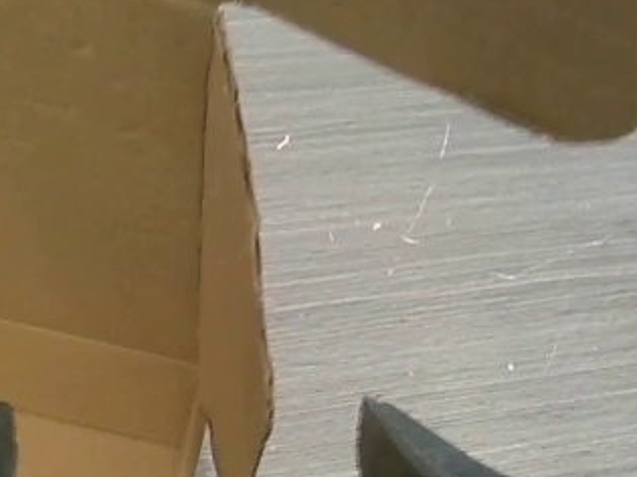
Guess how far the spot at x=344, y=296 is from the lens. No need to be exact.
That's 39 cm.

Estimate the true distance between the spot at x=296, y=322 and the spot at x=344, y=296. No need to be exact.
I get 3 cm.

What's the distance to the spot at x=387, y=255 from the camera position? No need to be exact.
Around 41 cm.

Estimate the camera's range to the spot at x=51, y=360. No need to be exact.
It's about 26 cm away.

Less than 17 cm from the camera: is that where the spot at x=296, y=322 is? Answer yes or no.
No.

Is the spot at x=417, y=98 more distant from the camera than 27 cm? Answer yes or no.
Yes.

